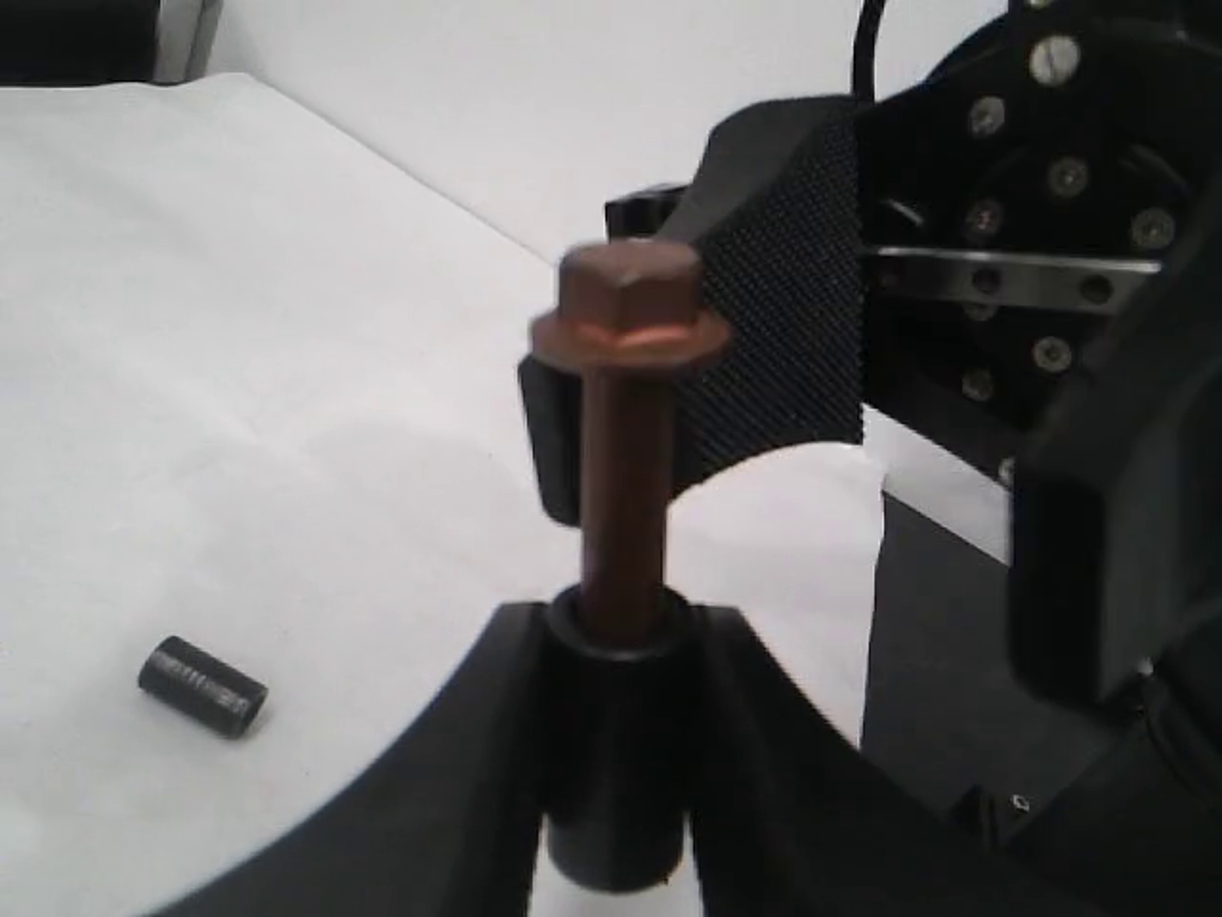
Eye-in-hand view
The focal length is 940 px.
Operator: Of the copper bolt at (x=629, y=430) and the loose black sleeve at (x=201, y=690), which is a longer way from the camera? Return JSON.
Robot: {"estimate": "loose black sleeve"}
Operator: Sanity check: how long is the loose black sleeve at (x=201, y=690) really? In centimetres, please. Return JSON.
Robot: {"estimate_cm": 3.5}
